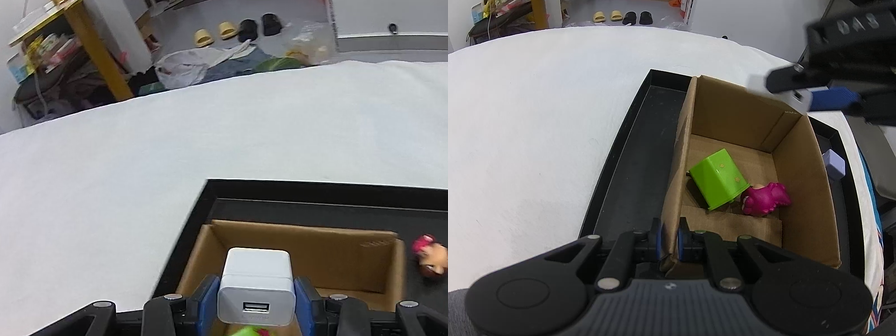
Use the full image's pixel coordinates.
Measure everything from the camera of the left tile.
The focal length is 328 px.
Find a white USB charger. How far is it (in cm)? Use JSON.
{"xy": [256, 288], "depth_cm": 11.9}
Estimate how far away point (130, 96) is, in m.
1.148
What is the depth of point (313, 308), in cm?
9.7
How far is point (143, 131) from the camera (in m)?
0.517
